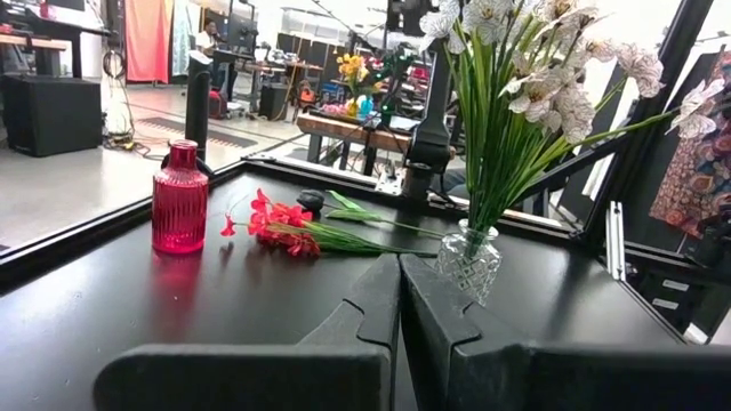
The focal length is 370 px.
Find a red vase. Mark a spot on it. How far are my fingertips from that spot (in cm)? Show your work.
Where the fingertips would meet: at (402, 273), depth ≈ 11.0 cm
Red vase: at (178, 180), depth ≈ 40.9 cm
Ahead = object depth - fingertip depth = 40.9 - 11.0 = 29.9 cm
Right of the fingertips ≈ -22.0 cm
Down from the fingertips ≈ -5.0 cm
Distance = sqrt(ahead^2 + right^2 + down^2) = sqrt(29.9^2 + (-22.0)^2 + (-5.0)^2) = 37.5 cm
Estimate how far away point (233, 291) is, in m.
0.389
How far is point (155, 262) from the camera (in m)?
0.410
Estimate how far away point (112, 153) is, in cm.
327.4
